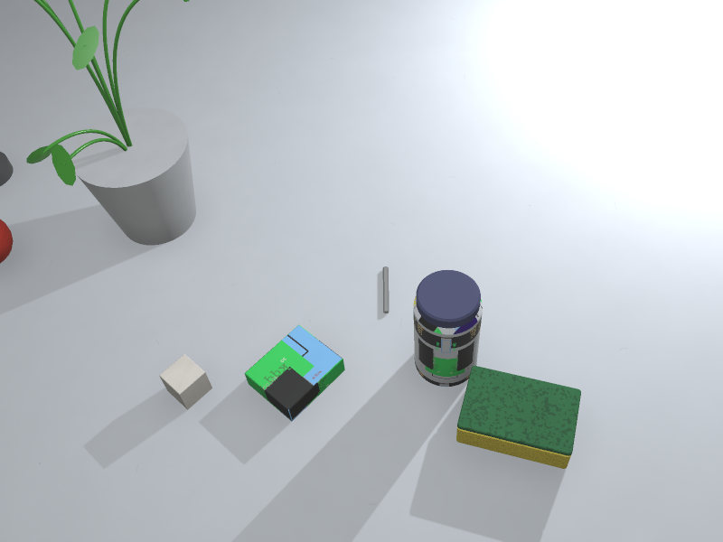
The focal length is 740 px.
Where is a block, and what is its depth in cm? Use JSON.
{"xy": [186, 381], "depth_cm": 78.7}
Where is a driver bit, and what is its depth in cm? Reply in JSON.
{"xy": [386, 290], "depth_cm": 88.0}
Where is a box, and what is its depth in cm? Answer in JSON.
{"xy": [295, 372], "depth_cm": 79.6}
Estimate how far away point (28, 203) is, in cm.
102.2
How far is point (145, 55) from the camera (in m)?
1.22
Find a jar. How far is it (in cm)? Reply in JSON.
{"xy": [446, 327], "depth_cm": 71.0}
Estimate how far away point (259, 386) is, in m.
0.79
